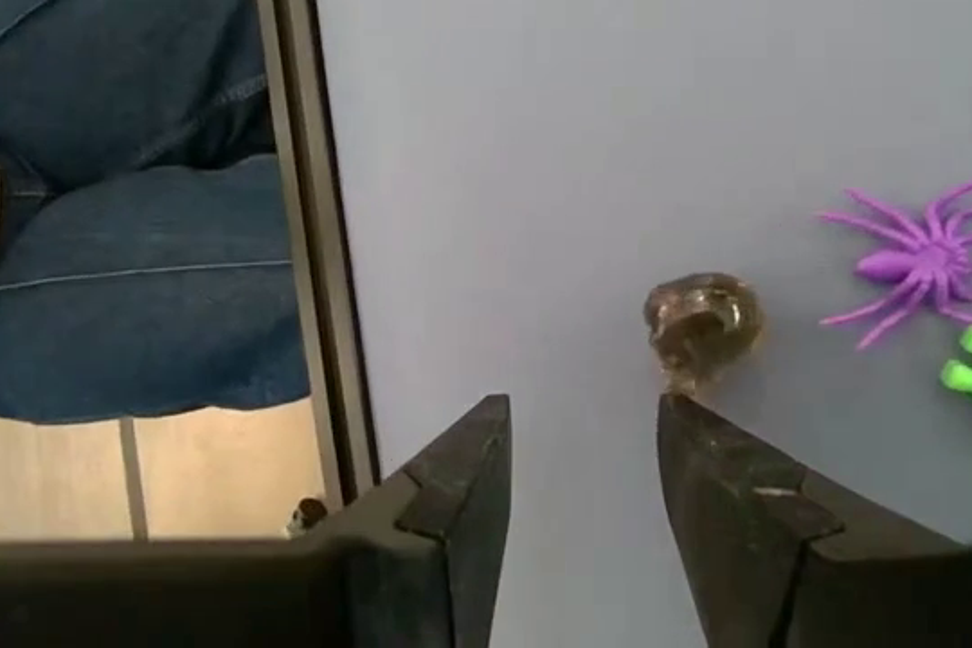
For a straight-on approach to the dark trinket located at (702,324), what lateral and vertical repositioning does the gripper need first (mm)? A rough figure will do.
19 mm to the right and 20 mm up in the tool frame.
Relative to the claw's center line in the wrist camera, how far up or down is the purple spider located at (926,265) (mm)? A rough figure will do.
The purple spider located at (926,265) is 31 mm up.
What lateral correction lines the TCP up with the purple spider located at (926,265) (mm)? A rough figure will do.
It comes to 56 mm to the right.
